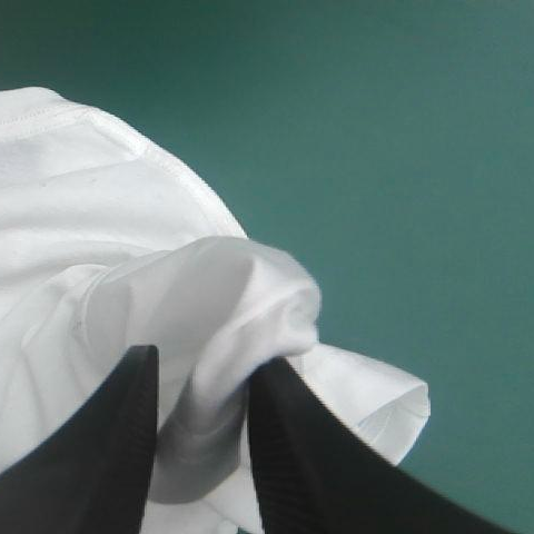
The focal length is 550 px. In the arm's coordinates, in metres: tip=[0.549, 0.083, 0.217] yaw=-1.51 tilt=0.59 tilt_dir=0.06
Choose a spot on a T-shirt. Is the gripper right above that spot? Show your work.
T-shirt: at (27, 239)
Going straight down, the gripper lands at: (203, 385)
Gap right in the picture ~ -0.076 m
Gap up in the picture ~ 0.058 m
Picture right, in the arm's axes = (cos(yaw), sin(yaw)) = (cos(-1.51), sin(-1.51)) = (0.061, -0.998)
Picture up, in the arm's axes = (-sin(yaw), cos(yaw)) = (0.998, 0.061)
Move = gap right * picture right + gap up * picture up = -0.076 * (0.061, -0.998) + 0.058 * (0.998, 0.061) = (0.053, 0.079) m
New position = tip + move = (0.549, 0.083) + (0.053, 0.079) = (0.602, 0.162) m
Length of the move = sqrt(0.053**2 + 0.079**2) = 0.095 m
Lined up (within 0.02 m)? 0.095 >= 0.02, so no
